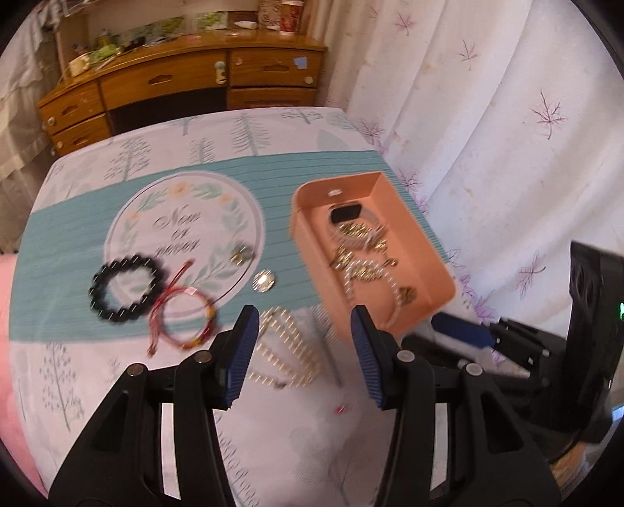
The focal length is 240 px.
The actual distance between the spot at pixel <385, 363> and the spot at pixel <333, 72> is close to 88.0 cm.
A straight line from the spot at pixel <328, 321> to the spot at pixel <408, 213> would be 15.2 cm long.
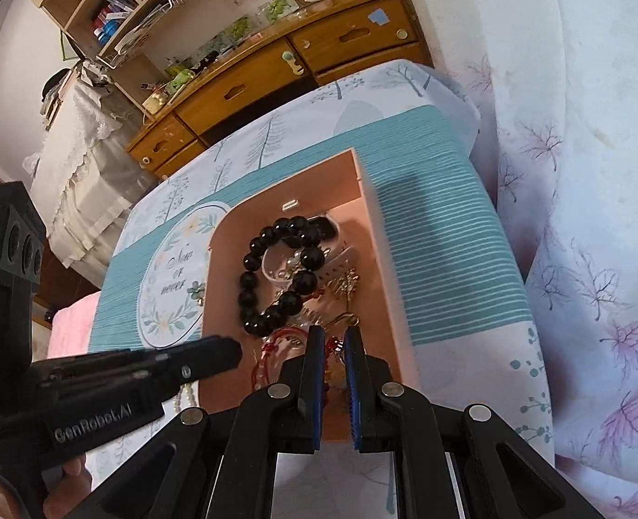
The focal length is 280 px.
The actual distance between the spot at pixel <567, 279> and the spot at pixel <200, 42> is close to 161.8 cm.
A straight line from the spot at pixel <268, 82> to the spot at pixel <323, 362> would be 91.1 cm long.
